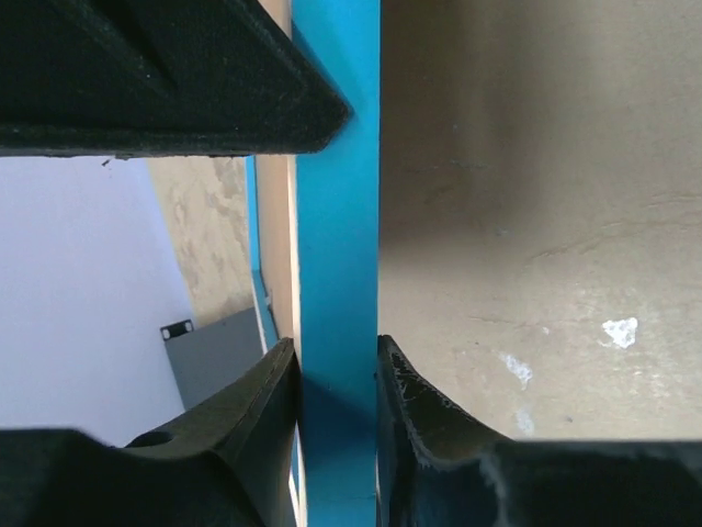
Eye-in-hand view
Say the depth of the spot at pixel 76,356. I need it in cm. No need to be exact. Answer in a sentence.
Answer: From where the picture was taken, the spot at pixel 76,356 is about 57 centimeters away.
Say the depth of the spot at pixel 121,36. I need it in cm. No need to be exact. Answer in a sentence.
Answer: From where the picture was taken, the spot at pixel 121,36 is about 8 centimeters away.
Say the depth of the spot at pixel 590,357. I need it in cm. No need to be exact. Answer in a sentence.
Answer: From where the picture was taken, the spot at pixel 590,357 is about 26 centimeters away.
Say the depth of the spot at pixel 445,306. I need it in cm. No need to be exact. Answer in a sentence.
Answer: From where the picture was taken, the spot at pixel 445,306 is about 33 centimeters away.
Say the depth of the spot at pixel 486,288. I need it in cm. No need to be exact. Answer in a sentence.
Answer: From where the picture was taken, the spot at pixel 486,288 is about 30 centimeters away.
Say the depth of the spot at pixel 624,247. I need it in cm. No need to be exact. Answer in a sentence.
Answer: From where the picture was taken, the spot at pixel 624,247 is about 23 centimeters away.
